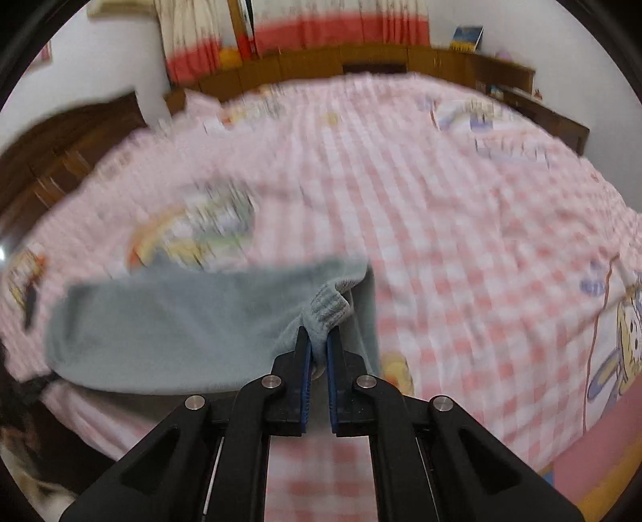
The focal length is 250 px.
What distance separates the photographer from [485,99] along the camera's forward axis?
447 millimetres

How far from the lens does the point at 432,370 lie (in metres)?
0.175

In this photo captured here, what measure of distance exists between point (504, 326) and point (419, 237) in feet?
0.429

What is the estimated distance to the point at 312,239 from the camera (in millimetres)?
296

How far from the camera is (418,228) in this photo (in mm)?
264

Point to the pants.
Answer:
(180, 321)

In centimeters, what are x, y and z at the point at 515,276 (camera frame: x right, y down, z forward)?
(20.5, 0.7, 20.2)

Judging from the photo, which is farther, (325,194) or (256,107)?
(256,107)

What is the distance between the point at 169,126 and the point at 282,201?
3.434 feet

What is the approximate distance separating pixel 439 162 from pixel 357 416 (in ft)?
1.312

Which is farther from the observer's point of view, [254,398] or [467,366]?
[467,366]

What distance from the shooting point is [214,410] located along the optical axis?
0.069 m

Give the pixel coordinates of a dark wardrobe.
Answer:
(60, 152)

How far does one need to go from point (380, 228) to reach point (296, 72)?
2.171m

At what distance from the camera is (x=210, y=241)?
1.037 feet

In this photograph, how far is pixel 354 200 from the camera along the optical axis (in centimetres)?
32.3

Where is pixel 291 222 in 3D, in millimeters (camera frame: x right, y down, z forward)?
(-40, -64, 326)

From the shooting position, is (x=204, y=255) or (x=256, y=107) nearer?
(x=204, y=255)

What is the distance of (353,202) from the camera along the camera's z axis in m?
0.322
